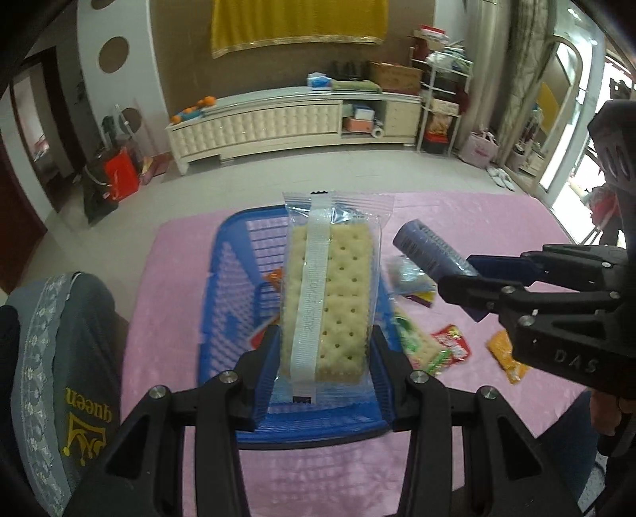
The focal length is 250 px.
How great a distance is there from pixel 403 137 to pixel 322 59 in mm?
814

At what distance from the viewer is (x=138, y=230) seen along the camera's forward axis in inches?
42.58

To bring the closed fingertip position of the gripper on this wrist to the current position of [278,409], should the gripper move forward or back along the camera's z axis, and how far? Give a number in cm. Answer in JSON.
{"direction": "forward", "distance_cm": 13.0}

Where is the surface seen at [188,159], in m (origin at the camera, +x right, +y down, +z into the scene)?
(-0.881, -0.703, 1.325)

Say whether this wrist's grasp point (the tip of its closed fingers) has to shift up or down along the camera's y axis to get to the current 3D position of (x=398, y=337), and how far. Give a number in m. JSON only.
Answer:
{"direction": "down", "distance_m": 0.027}

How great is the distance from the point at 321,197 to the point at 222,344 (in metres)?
0.177

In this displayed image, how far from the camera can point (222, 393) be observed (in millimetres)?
65

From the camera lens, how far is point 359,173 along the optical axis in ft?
4.374

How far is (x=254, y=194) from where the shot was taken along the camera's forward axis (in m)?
1.215

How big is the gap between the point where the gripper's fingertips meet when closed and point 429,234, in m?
0.100

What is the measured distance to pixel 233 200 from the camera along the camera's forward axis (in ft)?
3.904

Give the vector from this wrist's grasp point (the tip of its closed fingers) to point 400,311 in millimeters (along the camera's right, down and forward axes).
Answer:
(114, 30, 205)

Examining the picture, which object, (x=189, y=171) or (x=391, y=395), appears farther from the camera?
(x=189, y=171)

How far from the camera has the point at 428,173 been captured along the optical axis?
1378mm

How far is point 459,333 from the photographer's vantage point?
0.319m

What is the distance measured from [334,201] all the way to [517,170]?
2.426 m

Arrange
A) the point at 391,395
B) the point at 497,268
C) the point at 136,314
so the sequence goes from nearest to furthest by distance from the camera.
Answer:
the point at 391,395
the point at 497,268
the point at 136,314

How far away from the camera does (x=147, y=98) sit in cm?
107.2

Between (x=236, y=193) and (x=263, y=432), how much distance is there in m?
1.266

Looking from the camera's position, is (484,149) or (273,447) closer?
(273,447)

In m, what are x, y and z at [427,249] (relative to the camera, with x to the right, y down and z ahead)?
(0.072, -0.012, 0.155)

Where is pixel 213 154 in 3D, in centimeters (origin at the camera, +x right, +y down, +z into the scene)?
(-70.1, -72.2, 134.8)

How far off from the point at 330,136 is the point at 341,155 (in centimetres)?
14.8

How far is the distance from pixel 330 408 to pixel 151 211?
1.458 m

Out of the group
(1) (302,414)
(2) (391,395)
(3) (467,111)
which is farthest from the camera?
(3) (467,111)

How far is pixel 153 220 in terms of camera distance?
111.9 cm

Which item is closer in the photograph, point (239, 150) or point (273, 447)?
point (273, 447)
